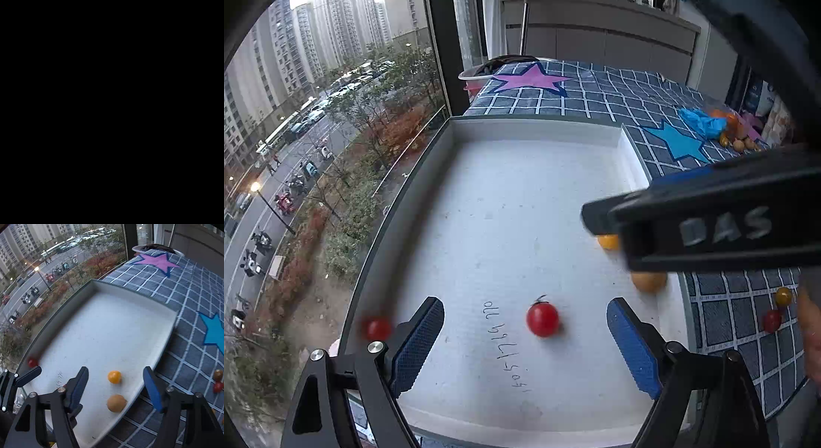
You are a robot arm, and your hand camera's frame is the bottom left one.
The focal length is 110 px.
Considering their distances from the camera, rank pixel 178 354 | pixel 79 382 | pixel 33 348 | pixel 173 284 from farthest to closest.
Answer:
pixel 173 284 → pixel 33 348 → pixel 178 354 → pixel 79 382

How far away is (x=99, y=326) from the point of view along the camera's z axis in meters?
0.202

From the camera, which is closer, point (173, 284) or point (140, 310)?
point (140, 310)

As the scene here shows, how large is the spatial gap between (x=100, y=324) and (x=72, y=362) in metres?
0.088

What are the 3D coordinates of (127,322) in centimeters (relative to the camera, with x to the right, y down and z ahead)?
(2.8, -2.6, 19.7)

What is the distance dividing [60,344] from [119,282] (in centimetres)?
21.4

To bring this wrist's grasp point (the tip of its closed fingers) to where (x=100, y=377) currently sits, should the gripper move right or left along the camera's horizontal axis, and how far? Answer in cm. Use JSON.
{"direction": "left", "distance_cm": 2.4}

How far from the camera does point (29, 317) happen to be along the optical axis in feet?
5.335

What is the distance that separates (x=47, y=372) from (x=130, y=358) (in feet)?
0.532

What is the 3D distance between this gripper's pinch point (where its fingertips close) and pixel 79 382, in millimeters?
54

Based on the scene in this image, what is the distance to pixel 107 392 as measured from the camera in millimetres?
145

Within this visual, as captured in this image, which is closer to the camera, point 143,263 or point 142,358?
point 142,358

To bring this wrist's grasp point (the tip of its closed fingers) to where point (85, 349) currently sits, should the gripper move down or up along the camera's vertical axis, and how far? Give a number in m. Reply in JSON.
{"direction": "up", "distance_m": 0.020}

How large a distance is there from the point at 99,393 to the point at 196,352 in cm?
18.4

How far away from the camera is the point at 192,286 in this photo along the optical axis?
22.6 centimetres

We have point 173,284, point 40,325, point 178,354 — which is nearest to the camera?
point 178,354

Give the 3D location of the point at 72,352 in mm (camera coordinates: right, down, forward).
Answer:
(-73, 29, 185)

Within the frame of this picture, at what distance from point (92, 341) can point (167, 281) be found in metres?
0.263

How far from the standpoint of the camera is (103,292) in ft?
0.810

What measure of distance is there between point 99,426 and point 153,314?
224mm

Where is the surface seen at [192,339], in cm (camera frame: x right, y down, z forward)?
(15.4, 0.5, 16.1)

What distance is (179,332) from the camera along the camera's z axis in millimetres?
172

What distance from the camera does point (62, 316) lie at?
215 millimetres

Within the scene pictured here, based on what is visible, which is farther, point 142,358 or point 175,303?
point 175,303

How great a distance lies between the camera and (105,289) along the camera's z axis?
237mm

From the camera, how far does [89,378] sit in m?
0.158

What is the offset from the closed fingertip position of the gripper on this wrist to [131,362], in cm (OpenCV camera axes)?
(2.5, -0.2, 3.5)
